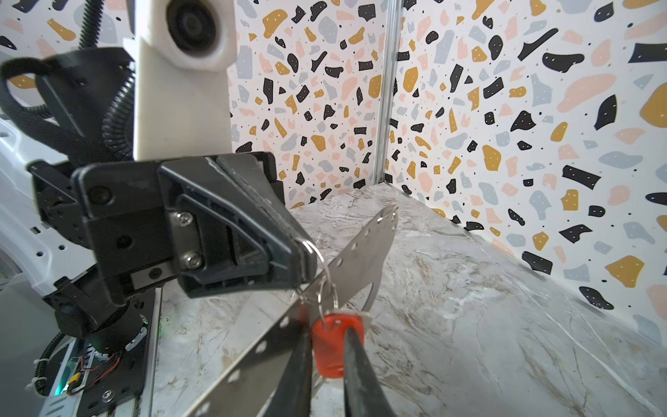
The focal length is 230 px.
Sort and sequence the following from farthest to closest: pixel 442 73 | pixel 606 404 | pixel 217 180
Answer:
pixel 442 73 → pixel 606 404 → pixel 217 180

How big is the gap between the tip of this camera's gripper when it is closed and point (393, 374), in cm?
32.5

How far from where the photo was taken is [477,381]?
336mm

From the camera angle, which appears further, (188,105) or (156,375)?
(156,375)

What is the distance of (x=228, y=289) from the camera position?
0.105 m

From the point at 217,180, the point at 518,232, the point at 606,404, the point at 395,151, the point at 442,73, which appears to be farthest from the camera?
the point at 395,151

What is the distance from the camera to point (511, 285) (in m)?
0.480

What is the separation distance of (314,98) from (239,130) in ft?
0.786

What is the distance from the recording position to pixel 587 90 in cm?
40.7

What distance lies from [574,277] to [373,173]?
1.983ft

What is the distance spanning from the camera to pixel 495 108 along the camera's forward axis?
536mm

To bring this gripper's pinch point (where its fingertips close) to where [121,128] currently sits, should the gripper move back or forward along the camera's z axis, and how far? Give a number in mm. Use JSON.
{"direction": "forward", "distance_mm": 39}

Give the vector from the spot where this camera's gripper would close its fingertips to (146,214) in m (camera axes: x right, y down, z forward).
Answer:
(-0.085, -0.047, 0.016)

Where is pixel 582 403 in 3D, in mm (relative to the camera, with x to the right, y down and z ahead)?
(343, 249, 315)

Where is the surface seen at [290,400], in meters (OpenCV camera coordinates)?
(-0.010, 0.047, 0.061)

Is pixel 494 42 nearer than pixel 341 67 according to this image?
Yes

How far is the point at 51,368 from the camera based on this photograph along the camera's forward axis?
0.352m

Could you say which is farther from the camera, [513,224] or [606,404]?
[513,224]

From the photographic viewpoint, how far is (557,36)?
425 mm

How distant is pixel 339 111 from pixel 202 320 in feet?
2.121

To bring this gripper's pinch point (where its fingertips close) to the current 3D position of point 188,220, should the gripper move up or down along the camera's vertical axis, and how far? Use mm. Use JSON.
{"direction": "up", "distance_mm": 44}

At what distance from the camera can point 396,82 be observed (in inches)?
30.21

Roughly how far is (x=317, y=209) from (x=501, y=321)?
0.500m

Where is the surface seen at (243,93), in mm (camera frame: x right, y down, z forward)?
(-223, -279, 616)

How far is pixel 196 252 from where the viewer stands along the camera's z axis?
11.7cm

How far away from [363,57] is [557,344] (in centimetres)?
77.5

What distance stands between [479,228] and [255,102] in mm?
689
